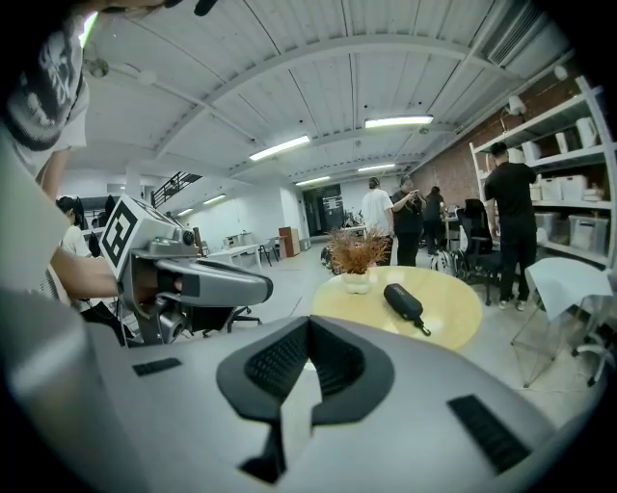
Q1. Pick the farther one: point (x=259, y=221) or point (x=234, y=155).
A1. point (x=259, y=221)

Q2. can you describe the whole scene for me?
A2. this is a fisheye view of a bright, open workspace with a white ribbed ceiling and long strip lights. several people are standing around in the background, and there are shelves of bins along the right side. closer in, there's a round table and some gray gripper hardware with a black and white square marker.

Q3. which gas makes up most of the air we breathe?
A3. nitrogen

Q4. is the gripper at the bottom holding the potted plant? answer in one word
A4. no

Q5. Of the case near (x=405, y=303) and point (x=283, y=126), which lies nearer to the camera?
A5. case near (x=405, y=303)

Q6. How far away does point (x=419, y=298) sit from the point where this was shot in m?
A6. 0.4

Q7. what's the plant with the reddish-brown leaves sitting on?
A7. it's in a light pot on the round yellow table.

